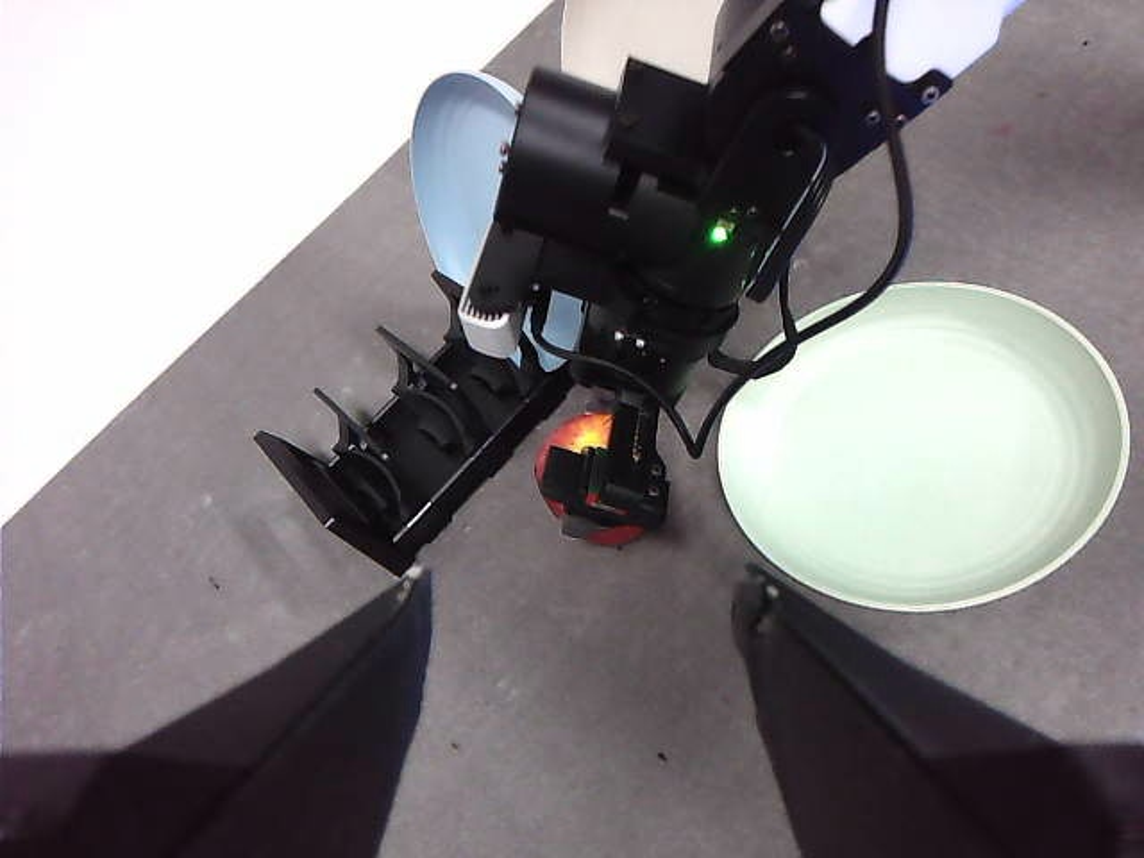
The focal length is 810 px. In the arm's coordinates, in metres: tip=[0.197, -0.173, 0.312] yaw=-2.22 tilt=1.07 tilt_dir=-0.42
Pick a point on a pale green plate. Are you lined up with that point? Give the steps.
Pale green plate: pixel (935, 454)
Where the gripper would land if lowered vertically: below the picture
Offset right in the picture ≈ 0.083 m
Offset up in the picture ≈ 0.200 m
Picture right, in the arm's axes = (cos(yaw), sin(yaw)) = (cos(-2.22), sin(-2.22)) = (-0.605, -0.797)
Picture up, in the arm's axes = (-sin(yaw), cos(yaw)) = (0.797, -0.605)
Move = offset right · picture right + offset up · picture up = 0.083 · (-0.605, -0.797) + 0.200 · (0.797, -0.605) = (0.109, -0.187) m
New position = tip + move = (0.197, -0.173) + (0.109, -0.187) = (0.306, -0.360) m
Distance to move = √(0.109² + (-0.187)²) = 0.216 m
Lined up (within 0.02 m)? 0.216 ≥ 0.02, so no
